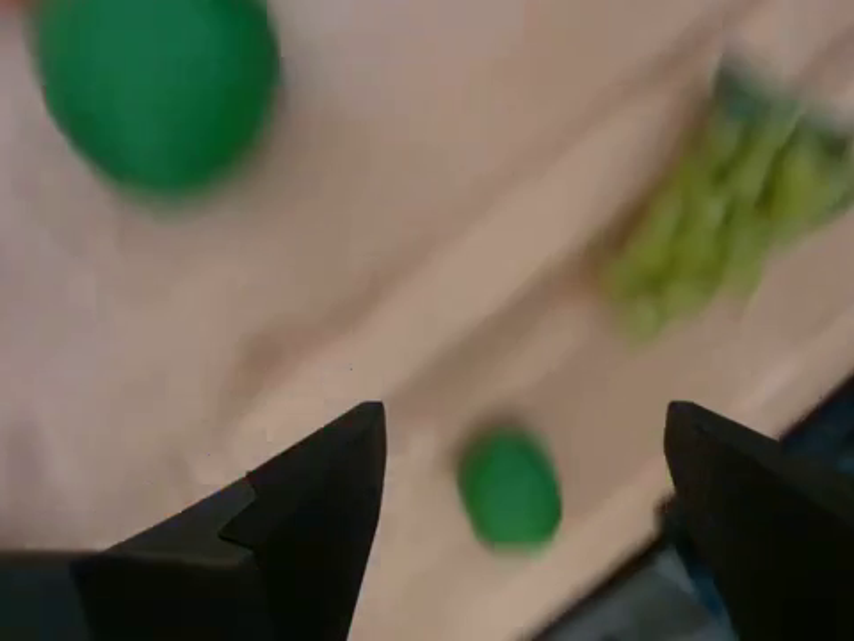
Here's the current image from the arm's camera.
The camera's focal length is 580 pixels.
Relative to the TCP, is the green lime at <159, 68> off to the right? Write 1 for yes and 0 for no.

0

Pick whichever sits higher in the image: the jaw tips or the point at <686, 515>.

the jaw tips

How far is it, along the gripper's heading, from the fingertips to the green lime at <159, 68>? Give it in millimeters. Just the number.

76

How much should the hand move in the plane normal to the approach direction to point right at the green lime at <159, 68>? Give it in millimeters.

left 96, then up 68

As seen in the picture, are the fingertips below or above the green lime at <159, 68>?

below

